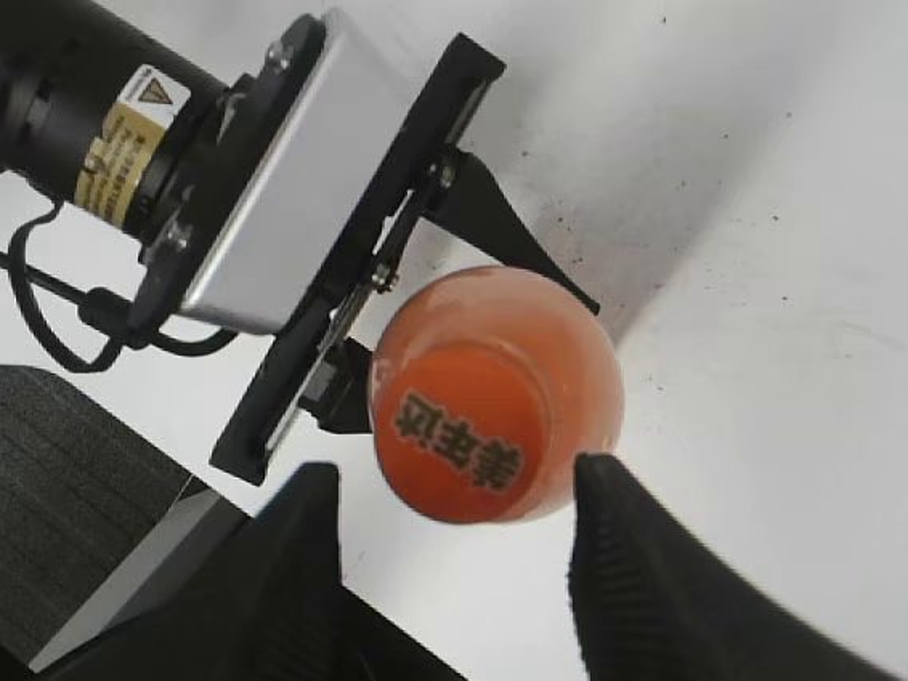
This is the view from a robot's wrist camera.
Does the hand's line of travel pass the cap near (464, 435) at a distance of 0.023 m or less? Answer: yes
